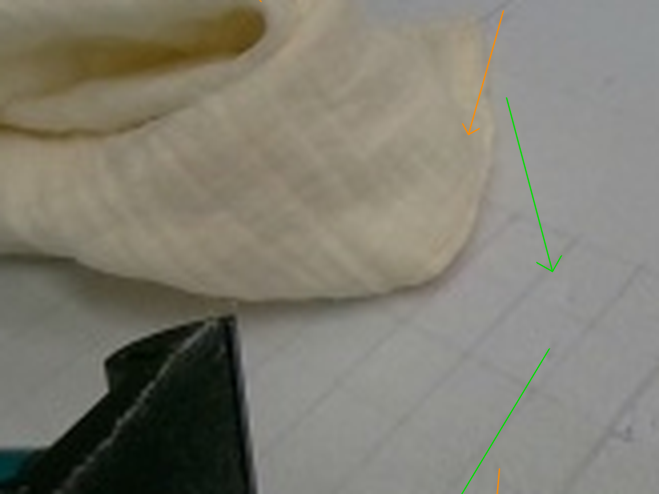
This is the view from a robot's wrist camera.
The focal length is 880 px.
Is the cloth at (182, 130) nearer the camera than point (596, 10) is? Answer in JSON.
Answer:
{"answer": true}
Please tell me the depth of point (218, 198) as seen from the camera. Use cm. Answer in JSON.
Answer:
{"answer_cm": 21.5}
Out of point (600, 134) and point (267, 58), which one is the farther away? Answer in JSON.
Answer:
{"answer": "point (600, 134)"}
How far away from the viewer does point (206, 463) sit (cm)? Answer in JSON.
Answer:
{"answer_cm": 9.3}
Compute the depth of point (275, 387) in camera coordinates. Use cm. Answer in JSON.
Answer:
{"answer_cm": 20.8}
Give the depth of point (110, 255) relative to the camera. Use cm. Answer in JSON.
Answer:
{"answer_cm": 22.4}
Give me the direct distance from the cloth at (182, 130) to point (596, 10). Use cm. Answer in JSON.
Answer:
{"answer_cm": 17.5}
